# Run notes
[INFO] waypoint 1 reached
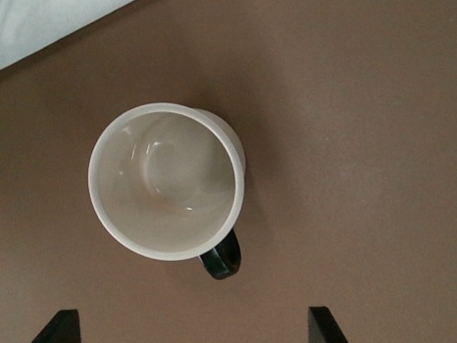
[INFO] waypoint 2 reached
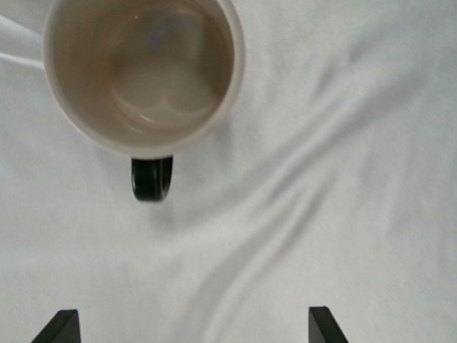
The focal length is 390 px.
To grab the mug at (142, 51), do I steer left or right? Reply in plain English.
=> The mug at (142, 51) lies to the gripper's left.
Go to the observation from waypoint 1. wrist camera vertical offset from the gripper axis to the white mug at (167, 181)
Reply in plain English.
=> On the wrist cam picture, the white mug at (167, 181) is away from where the fingers aim, vertically, by 34 mm up.
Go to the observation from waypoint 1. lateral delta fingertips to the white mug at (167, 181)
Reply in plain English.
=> Compared with the fingertips, the white mug at (167, 181) sits off to the side by 32 mm left.
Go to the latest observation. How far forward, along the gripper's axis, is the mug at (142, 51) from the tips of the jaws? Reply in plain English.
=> Along where the gripper points, the separation between its tips and the mug at (142, 51) is 103 mm.
